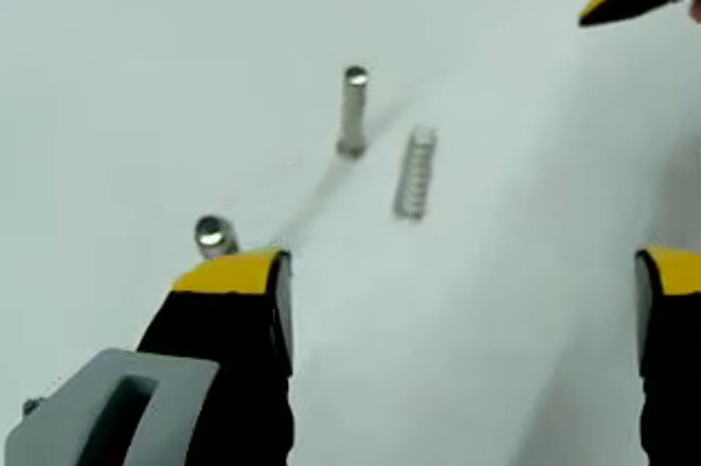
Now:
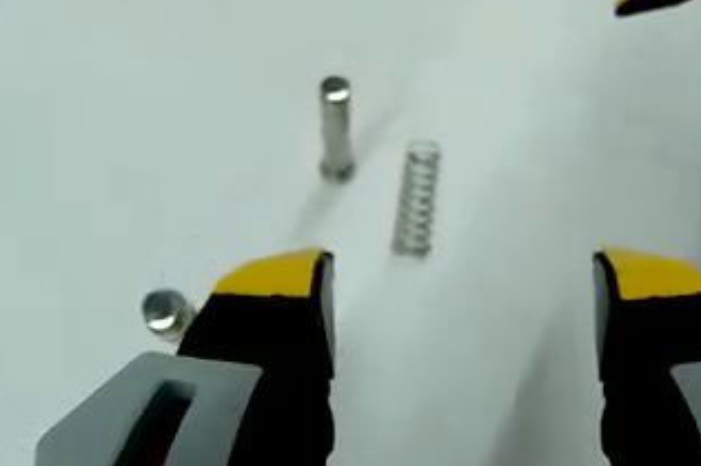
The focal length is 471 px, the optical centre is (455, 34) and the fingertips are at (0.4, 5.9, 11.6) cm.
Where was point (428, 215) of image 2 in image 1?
[424, 187]
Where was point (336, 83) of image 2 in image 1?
[356, 71]
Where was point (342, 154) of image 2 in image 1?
[356, 135]
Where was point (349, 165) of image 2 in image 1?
[361, 145]
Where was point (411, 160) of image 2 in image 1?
[412, 143]
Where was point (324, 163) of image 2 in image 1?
[341, 141]
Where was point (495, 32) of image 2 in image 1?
[492, 45]
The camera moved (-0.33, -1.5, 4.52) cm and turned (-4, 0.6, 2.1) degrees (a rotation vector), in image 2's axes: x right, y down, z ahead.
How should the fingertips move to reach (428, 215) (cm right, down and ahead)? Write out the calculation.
Same point in image 1: (424, 187)
Lens distortion: small
With the camera's turn undone = (424, 187) rotated by (4, -0.6, -2.1) degrees = (425, 153)
Parallax in y = 153 - 215 = -62 px
Pixels from centre = 153 - 34 = 119 px
Depth = (focal length * move down - pixels from centre * move ahead) / parallax = (471 * (-1.5) - 119 * 4.52) / (-62) = (-706.5 - 537.88) / (-62) = -1244.38 / (-62) = 20.1 cm
Right of the camera ≈ -1.2 cm
Down from the camera ≈ 8.1 cm
Offset = (right, down, depth) - fingertips = (-1.2, 8.1, 20.1) - (0.4, 5.9, 11.6) = (-1.6, 2.2, 8.5) cm
Between the fingers? no
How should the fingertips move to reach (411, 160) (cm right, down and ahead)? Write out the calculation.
Same point in image 1: (412, 143)
Lens distortion: small
With the camera's turn undone = (412, 143) rotated by (4, -0.6, -2.1) degrees = (411, 111)
Parallax in y = 111 - 160 = -49 px
Pixels from centre = 111 - 34 = 77 px
Depth = (focal length * move down - pixels from centre * move ahead) / parallax = (471 * (-1.5) - 77 * 4.52) / (-49) = (-706.5 - 348.04) / (-49) = -1054.54 / (-49) = 21.5 cm
Right of the camera ≈ -2.0 cm
Down from the camera ≈ 5.9 cm
Offset = (right, down, depth) - fingertips = (-2.0, 5.9, 21.5) - (0.4, 5.9, 11.6) = (-2.4, 0.0, 9.9) cm
Between the fingers? no
